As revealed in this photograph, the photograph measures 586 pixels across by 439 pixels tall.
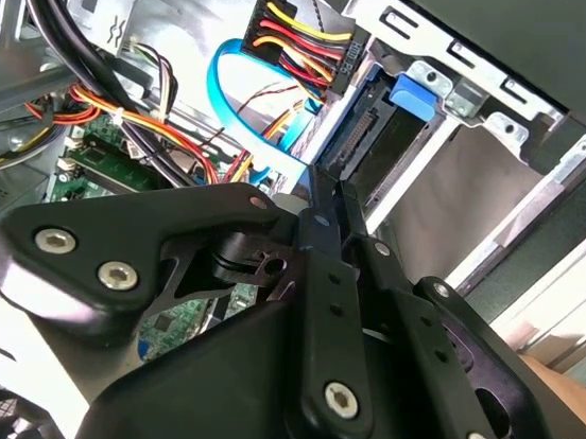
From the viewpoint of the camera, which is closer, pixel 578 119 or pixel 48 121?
pixel 578 119

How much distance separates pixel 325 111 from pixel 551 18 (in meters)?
0.09

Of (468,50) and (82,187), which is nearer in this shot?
(468,50)

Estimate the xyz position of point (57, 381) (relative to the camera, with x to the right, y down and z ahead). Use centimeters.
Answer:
(-3.8, 2.6, 6.7)

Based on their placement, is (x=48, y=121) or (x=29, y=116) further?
(x=29, y=116)

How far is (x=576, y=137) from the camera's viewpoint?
0.14 m

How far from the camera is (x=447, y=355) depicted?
8.4 centimetres

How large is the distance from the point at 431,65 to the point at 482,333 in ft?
0.30

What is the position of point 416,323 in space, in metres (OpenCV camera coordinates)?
(0.027, 0.023, 0.091)

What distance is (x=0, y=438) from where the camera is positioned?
1.017 feet

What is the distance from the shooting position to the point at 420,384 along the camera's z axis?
76mm

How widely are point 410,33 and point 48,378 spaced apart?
5.15 inches

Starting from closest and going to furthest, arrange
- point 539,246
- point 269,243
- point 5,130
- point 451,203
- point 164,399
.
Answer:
point 164,399
point 269,243
point 539,246
point 451,203
point 5,130

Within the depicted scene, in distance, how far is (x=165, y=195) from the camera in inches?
3.83

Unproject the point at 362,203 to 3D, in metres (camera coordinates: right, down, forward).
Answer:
(0.030, -0.007, 0.180)

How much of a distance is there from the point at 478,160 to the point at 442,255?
6.0 cm

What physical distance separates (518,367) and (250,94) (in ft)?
0.86

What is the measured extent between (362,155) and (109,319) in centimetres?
12.5

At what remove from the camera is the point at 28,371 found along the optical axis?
0.07 m

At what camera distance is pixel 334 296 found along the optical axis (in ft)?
0.29

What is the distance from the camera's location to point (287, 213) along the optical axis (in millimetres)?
123

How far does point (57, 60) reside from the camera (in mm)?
259

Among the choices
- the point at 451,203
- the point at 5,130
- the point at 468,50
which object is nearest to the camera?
the point at 468,50
